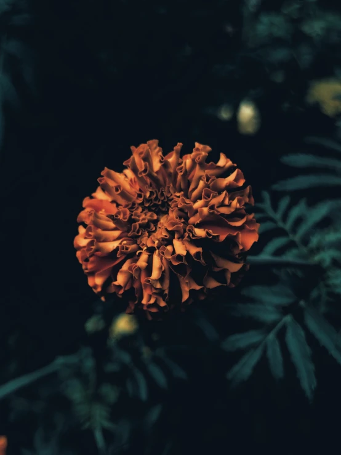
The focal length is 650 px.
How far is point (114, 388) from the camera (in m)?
0.287
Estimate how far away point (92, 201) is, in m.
0.245
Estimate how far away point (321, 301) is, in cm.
25.2
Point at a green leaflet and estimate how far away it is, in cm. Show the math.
Location: (301, 356)
Edge pixels: (290, 317), (312, 399)
Apparent span = sqrt((312 - 290)^2 + (399 - 317)^2) = 85 px
Physical span ≈ 2.9 cm
Distance from the camera = focal length * physical span / apparent span = 650 * 2.9 / 85 = 22.2 cm
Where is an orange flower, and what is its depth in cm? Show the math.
Location: (166, 228)
Edge pixels: (83, 267), (249, 189)
Apparent span = sqrt((249 - 83)^2 + (267 - 189)^2) = 183 px
Physical span ≈ 6.7 cm
Distance from the camera = focal length * physical span / apparent span = 650 * 6.7 / 183 = 23.8 cm
